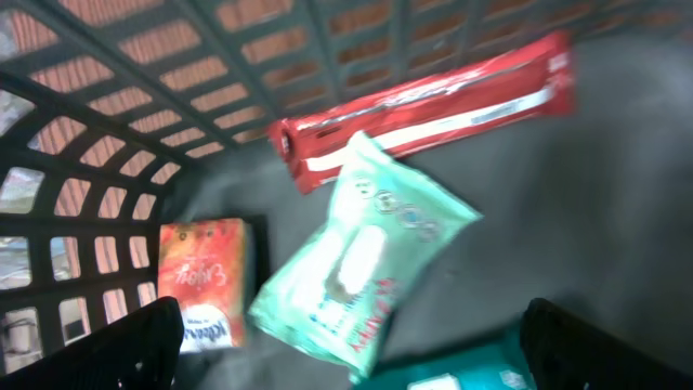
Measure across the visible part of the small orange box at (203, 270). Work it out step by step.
Actual size ~ 7.3 cm
Endpoints: (199, 350), (206, 221)
Size in the image = sqrt((206 - 199)**2 + (350 - 221)**2) = 129 px
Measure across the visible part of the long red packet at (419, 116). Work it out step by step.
Actual size ~ 17.4 cm
Endpoints: (283, 161), (569, 69)
Size in the image = sqrt((569 - 283)**2 + (161 - 69)**2) = 300 px
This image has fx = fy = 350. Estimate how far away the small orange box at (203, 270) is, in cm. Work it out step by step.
Distance from the camera = focal length * actual size / size in the image = 350 * 7.3 / 129 = 19.8 cm
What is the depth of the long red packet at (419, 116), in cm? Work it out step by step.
Distance from the camera = focal length * actual size / size in the image = 350 * 17.4 / 300 = 20.3 cm
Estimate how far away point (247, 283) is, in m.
0.207
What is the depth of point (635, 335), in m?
0.199
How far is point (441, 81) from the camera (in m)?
0.198
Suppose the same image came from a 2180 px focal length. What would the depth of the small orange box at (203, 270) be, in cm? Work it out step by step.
Distance from the camera = focal length * actual size / size in the image = 2180 * 7.3 / 129 = 123.4 cm
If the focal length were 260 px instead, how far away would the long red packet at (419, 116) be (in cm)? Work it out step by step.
Distance from the camera = focal length * actual size / size in the image = 260 * 17.4 / 300 = 15.1 cm
